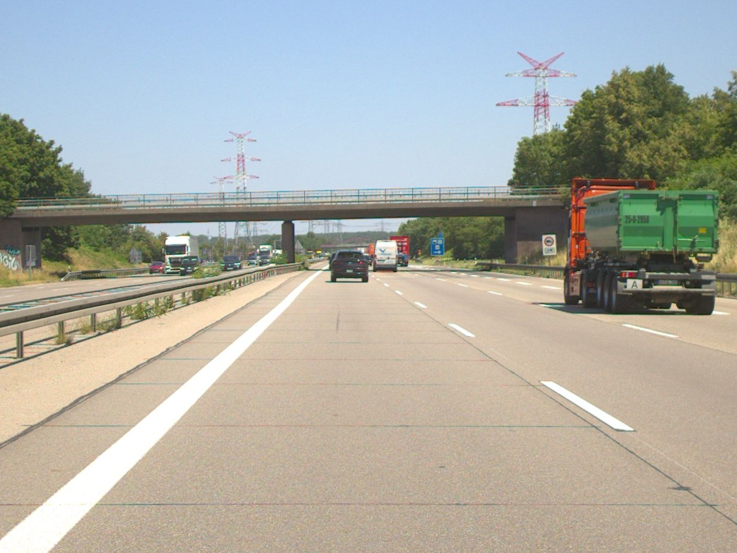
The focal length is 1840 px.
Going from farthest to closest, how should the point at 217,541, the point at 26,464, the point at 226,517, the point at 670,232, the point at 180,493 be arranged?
the point at 670,232, the point at 26,464, the point at 180,493, the point at 226,517, the point at 217,541

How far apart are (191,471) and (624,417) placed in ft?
18.4

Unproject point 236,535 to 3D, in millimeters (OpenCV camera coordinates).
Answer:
(-711, 1382, 9902)

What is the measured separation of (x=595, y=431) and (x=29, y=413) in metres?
5.29

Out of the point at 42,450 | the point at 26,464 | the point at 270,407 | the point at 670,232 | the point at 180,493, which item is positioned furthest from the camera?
the point at 670,232

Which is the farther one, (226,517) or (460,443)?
(460,443)

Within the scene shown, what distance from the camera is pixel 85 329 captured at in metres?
30.5

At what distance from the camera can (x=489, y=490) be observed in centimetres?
1172

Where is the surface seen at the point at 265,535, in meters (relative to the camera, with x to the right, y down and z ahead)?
(-0.55, 1.39, 9.98)

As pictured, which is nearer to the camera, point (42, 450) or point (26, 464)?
point (26, 464)

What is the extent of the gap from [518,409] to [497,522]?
24.6 feet

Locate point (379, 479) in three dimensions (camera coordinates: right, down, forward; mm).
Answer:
(77, 1349, 12339)

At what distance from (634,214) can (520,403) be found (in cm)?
2892

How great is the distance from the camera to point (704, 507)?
11144 mm

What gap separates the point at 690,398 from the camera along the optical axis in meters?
19.3

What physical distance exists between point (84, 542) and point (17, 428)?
19.9 ft

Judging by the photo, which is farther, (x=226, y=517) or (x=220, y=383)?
(x=220, y=383)

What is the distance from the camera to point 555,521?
34.5ft

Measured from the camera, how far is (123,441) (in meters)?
14.7

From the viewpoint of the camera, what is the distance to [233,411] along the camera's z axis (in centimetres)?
1742

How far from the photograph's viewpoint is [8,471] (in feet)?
41.3

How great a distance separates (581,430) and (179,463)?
13.6 ft

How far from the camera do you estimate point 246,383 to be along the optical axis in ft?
68.6
